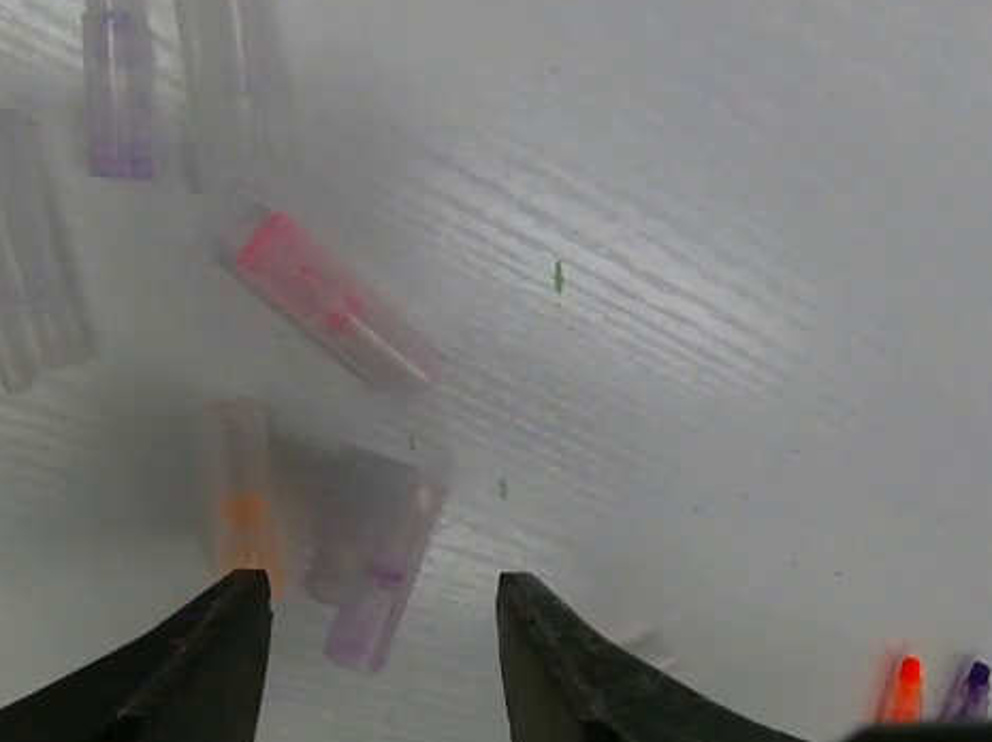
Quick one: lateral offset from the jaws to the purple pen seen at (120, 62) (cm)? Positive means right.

-3.9

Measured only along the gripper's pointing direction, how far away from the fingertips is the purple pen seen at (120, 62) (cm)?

5.2

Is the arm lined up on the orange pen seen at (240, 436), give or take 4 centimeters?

Yes.

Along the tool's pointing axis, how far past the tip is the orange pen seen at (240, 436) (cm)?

2.5

